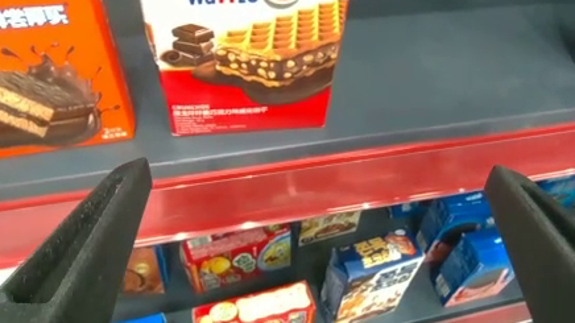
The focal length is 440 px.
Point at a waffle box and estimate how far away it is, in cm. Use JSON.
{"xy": [244, 16], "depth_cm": 20.4}
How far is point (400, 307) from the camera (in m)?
0.607
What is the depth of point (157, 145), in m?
0.252
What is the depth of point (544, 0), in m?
0.405
